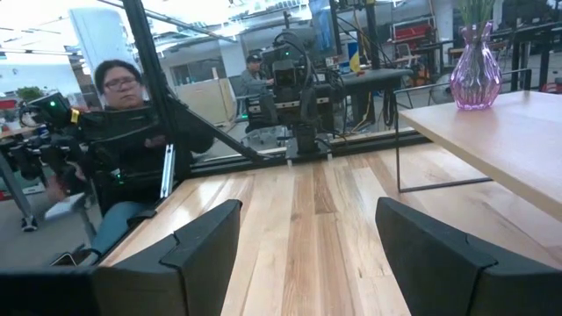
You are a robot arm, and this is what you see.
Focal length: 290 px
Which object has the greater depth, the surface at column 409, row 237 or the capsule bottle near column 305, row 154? No capsule bottle in this image
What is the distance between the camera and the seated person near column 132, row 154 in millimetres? 824 mm
